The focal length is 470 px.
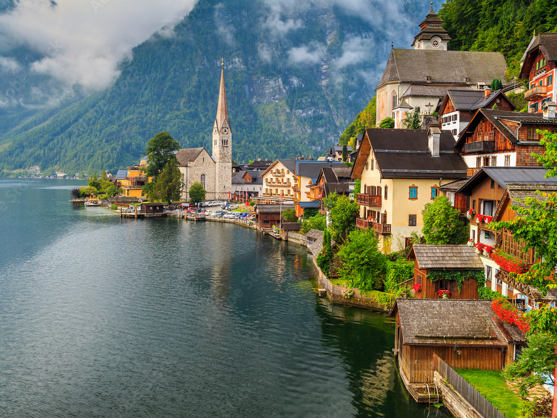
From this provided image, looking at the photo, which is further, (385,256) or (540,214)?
(385,256)

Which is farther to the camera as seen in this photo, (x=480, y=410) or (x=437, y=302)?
(x=437, y=302)

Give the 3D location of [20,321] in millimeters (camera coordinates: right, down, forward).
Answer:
(-19599, 8563, 35267)

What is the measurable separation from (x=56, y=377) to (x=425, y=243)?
27757 mm

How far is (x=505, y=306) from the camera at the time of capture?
840 inches

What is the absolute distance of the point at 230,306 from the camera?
4003 centimetres

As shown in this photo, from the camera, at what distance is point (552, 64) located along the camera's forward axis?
158 ft

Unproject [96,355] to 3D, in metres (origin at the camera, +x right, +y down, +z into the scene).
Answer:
(-11.48, 9.26, 29.43)

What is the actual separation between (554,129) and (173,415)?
102ft

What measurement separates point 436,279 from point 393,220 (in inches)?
404

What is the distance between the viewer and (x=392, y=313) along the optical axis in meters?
28.3

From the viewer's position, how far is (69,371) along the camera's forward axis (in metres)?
27.1

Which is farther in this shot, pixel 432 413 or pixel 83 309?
pixel 83 309

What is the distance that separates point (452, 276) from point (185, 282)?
27.0 metres

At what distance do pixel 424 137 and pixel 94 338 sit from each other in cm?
3321

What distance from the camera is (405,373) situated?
25.4m

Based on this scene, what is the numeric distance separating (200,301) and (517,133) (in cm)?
2840

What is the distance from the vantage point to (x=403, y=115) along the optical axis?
77.7 m

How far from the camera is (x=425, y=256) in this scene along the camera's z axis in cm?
3195

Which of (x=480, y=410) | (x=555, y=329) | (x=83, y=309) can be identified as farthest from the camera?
(x=83, y=309)

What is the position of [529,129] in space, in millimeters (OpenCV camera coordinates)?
(17487, -5539, 32957)

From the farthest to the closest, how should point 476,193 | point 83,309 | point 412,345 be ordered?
1. point 83,309
2. point 476,193
3. point 412,345

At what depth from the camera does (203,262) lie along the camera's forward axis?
189 feet
